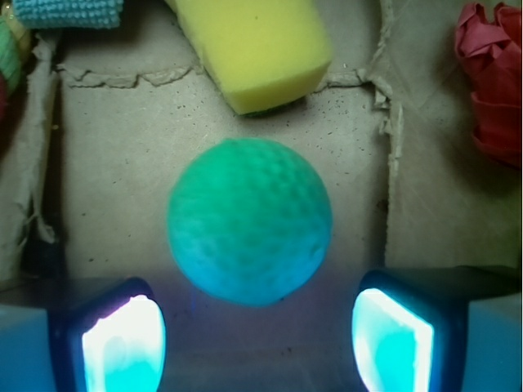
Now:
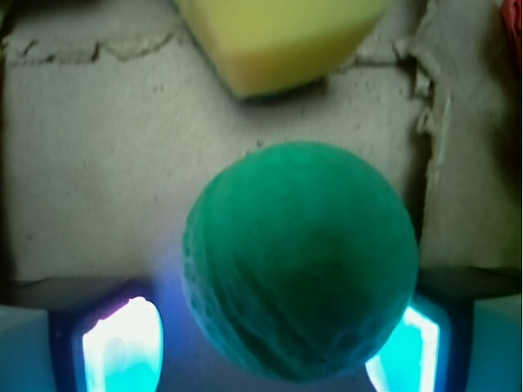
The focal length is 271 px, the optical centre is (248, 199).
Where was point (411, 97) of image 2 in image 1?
[372, 110]
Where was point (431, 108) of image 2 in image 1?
[388, 116]
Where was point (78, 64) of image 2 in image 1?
[123, 89]
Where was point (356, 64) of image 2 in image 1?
[329, 86]
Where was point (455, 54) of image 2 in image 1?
[407, 74]
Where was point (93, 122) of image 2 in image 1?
[134, 131]
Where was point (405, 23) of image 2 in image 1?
[368, 53]
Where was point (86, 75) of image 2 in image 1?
[129, 97]
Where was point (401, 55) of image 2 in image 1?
[362, 79]
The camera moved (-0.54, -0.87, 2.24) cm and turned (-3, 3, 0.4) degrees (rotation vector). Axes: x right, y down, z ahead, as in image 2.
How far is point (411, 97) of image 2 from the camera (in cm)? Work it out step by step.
In image 1: (372, 110)
Lens distortion: too large to triangulate
Depth ≈ 7.0 cm
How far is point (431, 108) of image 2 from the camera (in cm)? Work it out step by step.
In image 1: (388, 116)
Lens distortion: too large to triangulate
Depth ≈ 6.6 cm
